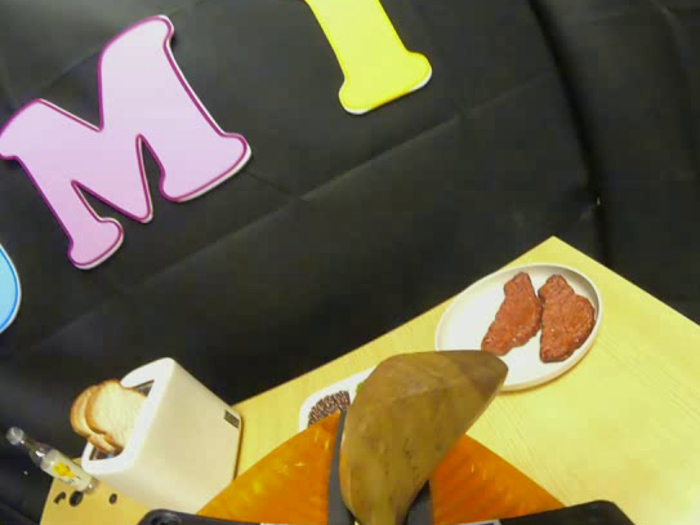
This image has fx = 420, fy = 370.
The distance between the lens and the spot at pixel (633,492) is 22.6 cm.
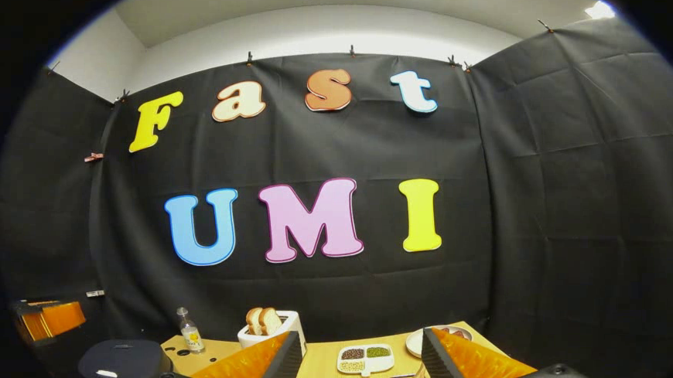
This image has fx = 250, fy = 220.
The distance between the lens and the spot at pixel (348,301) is 82.6 cm.
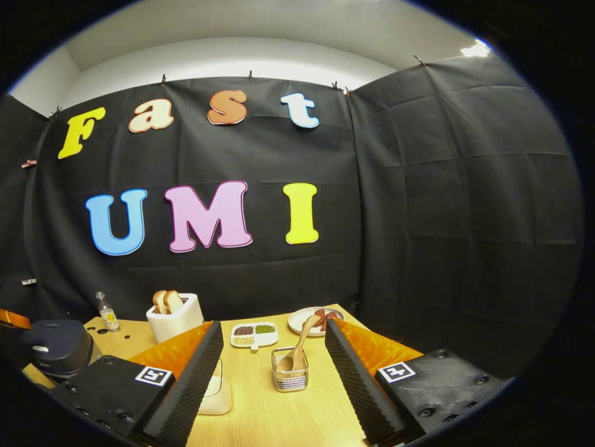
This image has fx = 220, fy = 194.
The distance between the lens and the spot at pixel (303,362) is 36.8 cm.
